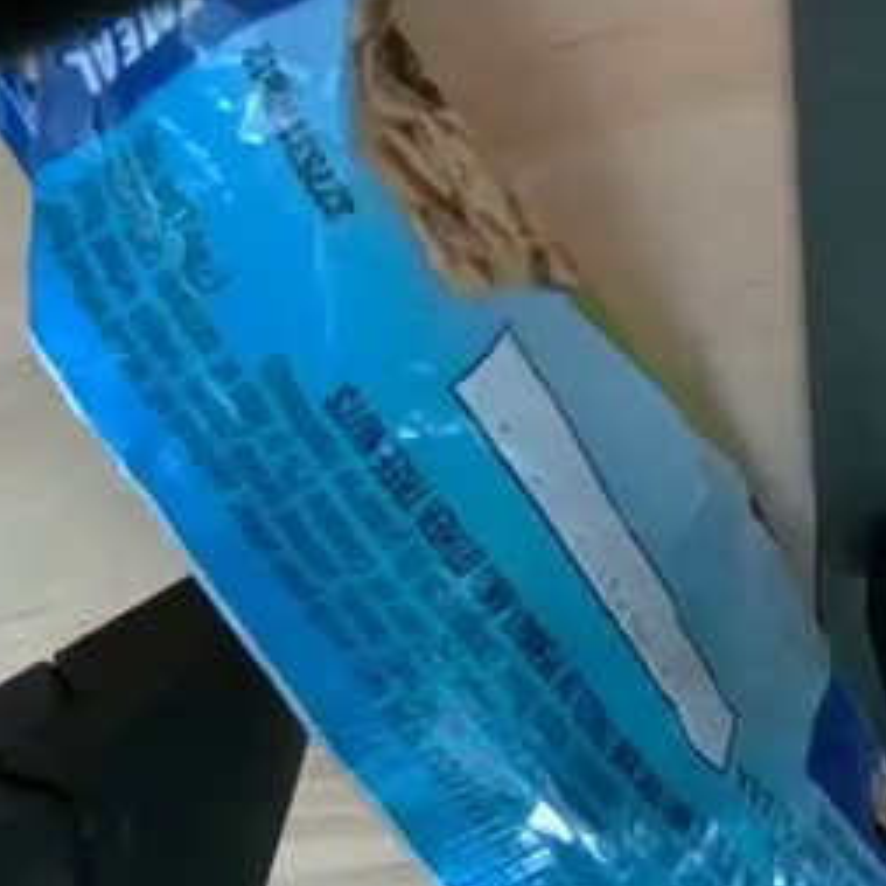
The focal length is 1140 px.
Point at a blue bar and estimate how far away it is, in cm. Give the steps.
Pixel: (464, 527)
Endpoints: (262, 664), (660, 385)
Apparent size = sqrt((660 - 262)^2 + (664 - 385)^2) = 486 px
Real size: about 3.5 cm
Distance from the camera = focal length * real size / apparent size = 1140 * 3.5 / 486 = 8.2 cm
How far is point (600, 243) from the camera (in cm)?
9.4
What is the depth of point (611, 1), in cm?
8.3
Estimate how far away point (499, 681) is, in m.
0.08
